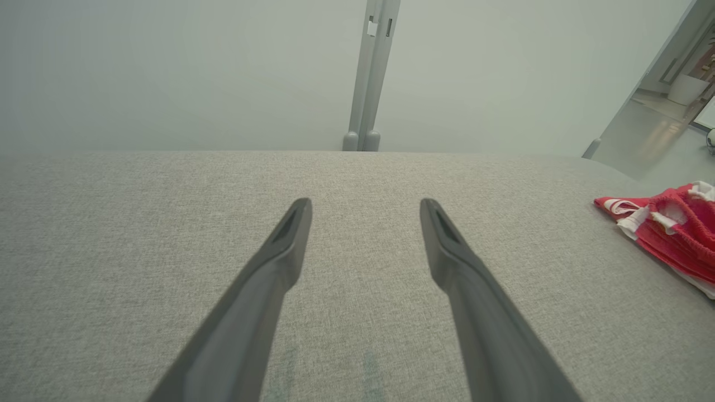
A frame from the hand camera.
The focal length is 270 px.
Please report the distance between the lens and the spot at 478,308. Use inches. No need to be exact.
approximately 3in
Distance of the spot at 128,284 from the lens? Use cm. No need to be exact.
approximately 17cm
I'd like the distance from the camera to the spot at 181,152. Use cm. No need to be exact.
approximately 29cm
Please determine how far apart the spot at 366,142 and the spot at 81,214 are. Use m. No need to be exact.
approximately 0.53m
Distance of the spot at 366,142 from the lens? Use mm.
approximately 655mm
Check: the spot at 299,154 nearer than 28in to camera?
yes
